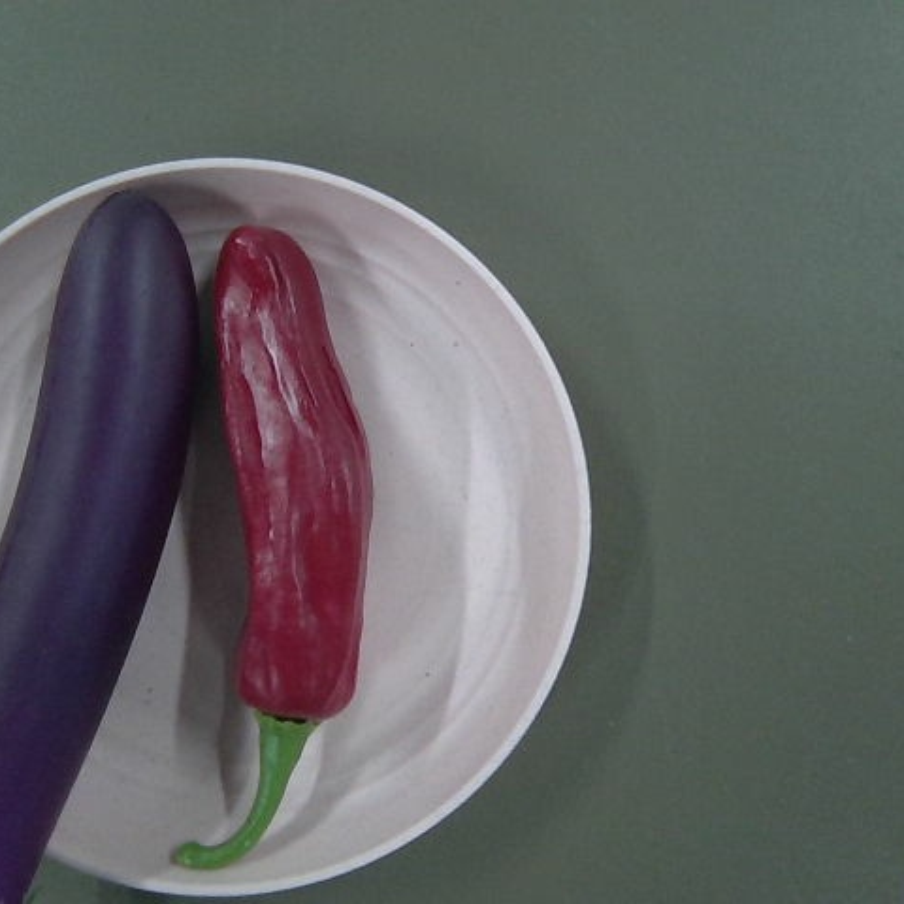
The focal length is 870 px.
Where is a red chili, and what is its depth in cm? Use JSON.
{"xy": [292, 509], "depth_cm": 22.4}
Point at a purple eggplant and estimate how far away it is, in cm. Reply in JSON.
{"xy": [66, 601], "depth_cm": 21.2}
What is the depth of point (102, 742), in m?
0.25
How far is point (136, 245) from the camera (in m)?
0.23
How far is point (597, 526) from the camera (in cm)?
26.0
